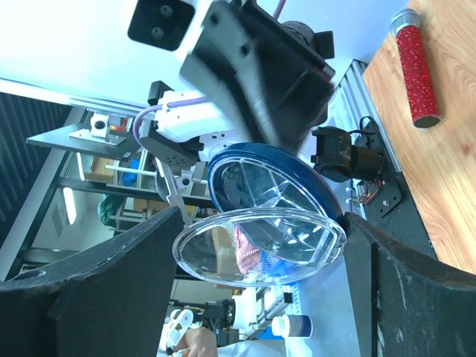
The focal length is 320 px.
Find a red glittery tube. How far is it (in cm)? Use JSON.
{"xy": [406, 20], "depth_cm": 54.8}
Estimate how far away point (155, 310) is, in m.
0.114
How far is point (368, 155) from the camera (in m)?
0.587
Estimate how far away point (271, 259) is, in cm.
14.4
